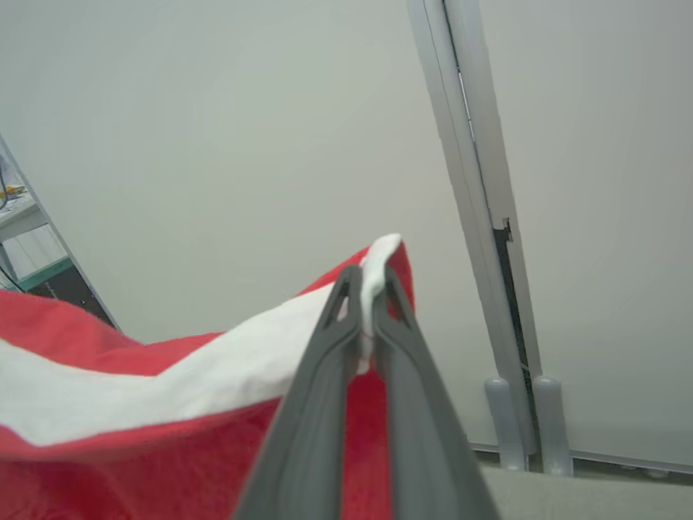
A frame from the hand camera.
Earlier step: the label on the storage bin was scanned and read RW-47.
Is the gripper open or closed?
Closed on the fabric
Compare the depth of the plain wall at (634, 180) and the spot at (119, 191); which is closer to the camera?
Pretty sure it's the plain wall at (634, 180).
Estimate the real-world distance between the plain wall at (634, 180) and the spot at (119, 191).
approx 88.5 centimeters
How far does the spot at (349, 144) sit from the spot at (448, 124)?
It's about 13.9 centimeters.
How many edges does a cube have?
Twelve edges
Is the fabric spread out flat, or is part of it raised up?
Part of the fabric is raised up, with the rest hanging in folds.
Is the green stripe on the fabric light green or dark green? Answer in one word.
White
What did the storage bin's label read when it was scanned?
The storage bin's label read RW-47.
